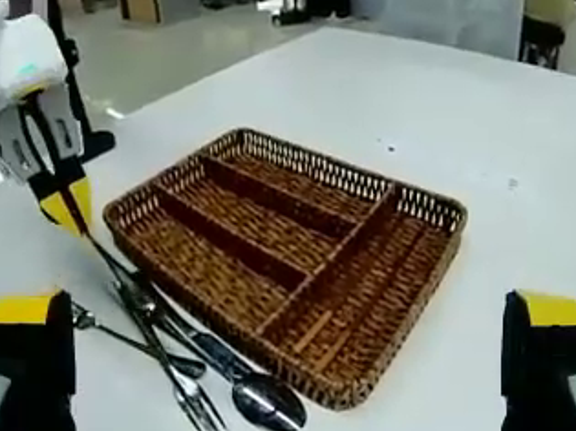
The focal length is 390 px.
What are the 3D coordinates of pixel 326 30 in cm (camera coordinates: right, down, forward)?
(12.6, -58.3, 111.8)

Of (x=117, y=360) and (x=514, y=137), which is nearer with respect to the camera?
(x=117, y=360)

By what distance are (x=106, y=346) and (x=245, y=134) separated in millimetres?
361

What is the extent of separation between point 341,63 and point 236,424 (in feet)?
2.71

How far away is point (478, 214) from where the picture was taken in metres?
0.47

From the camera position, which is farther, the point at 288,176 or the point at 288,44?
the point at 288,44

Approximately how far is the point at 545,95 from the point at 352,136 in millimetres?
495

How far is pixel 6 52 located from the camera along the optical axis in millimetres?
202

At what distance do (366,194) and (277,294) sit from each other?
180 mm

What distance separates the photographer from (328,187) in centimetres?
51.4

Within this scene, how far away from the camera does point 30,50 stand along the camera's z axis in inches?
8.35

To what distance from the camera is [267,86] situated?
796mm

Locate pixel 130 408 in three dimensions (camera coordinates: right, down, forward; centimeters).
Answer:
(-13.3, 17.7, 29.1)

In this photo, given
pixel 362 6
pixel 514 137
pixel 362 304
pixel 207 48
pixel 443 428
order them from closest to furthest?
pixel 443 428, pixel 362 304, pixel 514 137, pixel 207 48, pixel 362 6

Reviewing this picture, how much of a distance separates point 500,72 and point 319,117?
516 mm

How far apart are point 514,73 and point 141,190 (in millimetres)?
880

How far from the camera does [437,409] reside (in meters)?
0.29

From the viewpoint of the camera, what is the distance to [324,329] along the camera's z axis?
35.7cm

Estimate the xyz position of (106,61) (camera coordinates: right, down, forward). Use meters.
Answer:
(-1.943, -1.569, 3.543)

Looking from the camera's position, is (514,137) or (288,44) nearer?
(514,137)

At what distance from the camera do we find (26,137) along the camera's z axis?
0.854ft

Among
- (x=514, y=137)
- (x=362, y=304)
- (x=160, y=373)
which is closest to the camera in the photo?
(x=160, y=373)

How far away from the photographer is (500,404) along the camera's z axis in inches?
11.05
